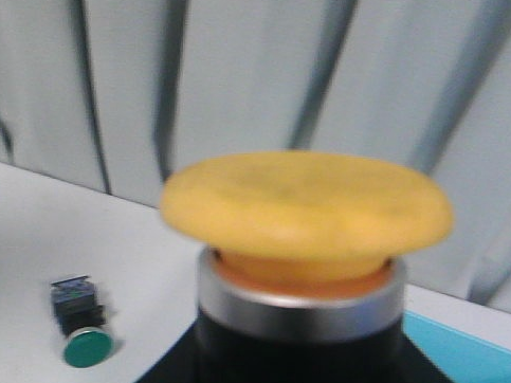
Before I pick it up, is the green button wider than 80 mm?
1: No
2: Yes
1

